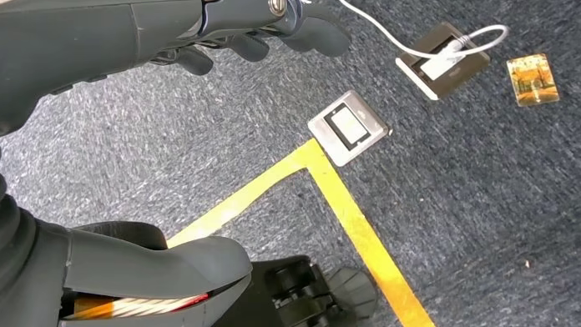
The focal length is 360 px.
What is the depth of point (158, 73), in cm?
100.3
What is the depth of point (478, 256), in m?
0.565
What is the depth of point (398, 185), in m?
0.647
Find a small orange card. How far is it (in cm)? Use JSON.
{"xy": [532, 79], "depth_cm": 61.2}
